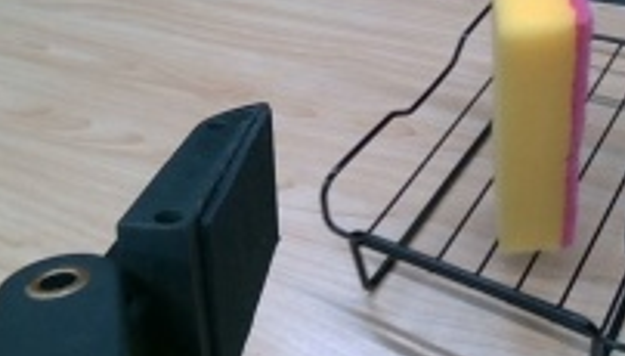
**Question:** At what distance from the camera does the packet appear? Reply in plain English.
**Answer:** No packet in view, so I can't say.

